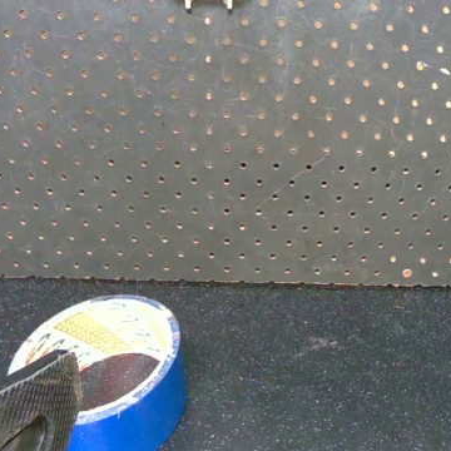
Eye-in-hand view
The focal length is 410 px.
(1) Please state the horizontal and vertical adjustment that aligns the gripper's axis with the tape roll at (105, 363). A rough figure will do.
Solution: 116 millimeters left, 139 millimeters down
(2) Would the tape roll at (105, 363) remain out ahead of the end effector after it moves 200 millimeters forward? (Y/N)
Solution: N
